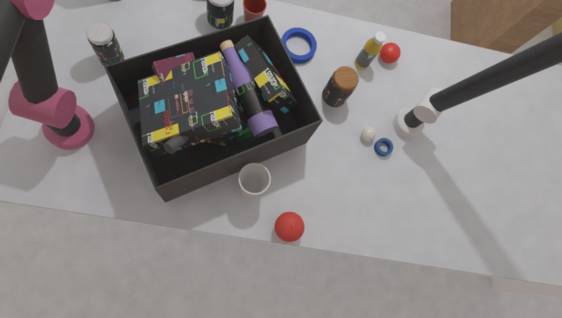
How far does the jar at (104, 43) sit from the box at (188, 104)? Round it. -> The vector from the box at (188, 104) to the jar at (104, 43) has a length of 30 cm.
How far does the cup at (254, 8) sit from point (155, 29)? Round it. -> The vector from point (155, 29) to the cup at (254, 8) has a length of 28 cm.
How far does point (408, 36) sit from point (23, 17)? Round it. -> The vector from point (23, 17) to point (408, 36) has a length of 101 cm.
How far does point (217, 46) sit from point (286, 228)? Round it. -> The vector from point (286, 228) to point (217, 46) has a length of 48 cm.
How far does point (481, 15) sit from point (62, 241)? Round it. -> The vector from point (62, 241) to point (481, 15) has a length of 224 cm.
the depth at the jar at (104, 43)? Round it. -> From where the picture was taken, the jar at (104, 43) is about 91 cm away.
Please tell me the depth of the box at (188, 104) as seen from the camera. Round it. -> Along the camera's viewing axis, the box at (188, 104) is 79 cm out.
